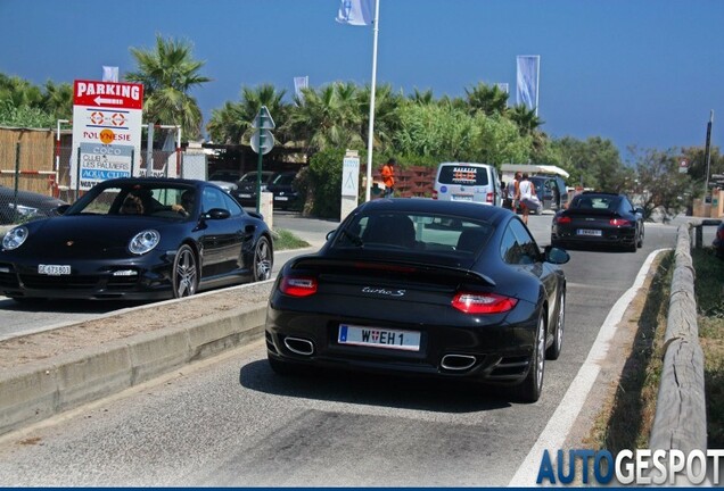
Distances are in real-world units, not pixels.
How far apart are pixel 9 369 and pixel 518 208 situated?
27098mm

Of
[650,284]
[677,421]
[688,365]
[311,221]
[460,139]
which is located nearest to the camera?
[677,421]

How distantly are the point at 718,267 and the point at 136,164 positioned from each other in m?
11.7

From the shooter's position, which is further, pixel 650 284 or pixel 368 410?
pixel 650 284

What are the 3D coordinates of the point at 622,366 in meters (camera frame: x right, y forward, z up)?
(2.29, 9.30, -1.07)

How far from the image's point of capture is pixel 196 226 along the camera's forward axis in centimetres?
1185

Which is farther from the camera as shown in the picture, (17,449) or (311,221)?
(311,221)

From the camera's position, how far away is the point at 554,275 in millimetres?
9219

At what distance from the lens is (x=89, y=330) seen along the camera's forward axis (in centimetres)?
834

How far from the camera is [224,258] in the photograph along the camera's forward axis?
12633 millimetres

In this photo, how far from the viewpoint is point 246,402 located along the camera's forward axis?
727cm

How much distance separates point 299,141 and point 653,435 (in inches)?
1575

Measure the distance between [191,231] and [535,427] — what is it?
19.1 feet

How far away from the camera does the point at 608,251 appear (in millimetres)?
25156

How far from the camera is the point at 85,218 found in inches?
449

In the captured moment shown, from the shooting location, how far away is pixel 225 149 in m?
48.2

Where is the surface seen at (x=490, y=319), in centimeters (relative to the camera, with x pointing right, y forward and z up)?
(85, 699, -49)

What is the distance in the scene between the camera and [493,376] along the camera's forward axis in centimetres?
714

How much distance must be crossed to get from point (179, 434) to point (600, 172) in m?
46.4

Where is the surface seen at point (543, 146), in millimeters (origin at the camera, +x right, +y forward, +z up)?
(12155, 70812, 6668)

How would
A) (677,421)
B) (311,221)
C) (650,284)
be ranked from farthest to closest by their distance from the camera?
(311,221) > (650,284) > (677,421)

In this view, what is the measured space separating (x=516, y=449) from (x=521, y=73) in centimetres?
6111

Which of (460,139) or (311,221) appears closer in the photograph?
(311,221)
